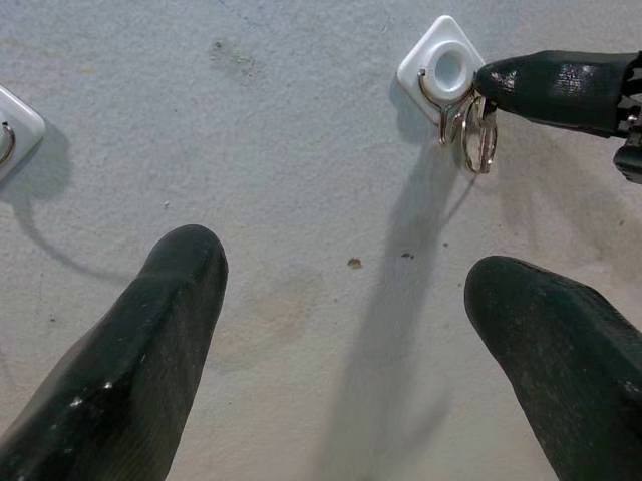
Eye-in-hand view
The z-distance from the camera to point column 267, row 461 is 10.5 inches.
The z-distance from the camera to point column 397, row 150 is 8.7 inches.
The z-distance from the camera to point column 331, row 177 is 8.5 inches.
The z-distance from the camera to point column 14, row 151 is 6.5 inches.
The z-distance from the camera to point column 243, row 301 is 8.8 inches.
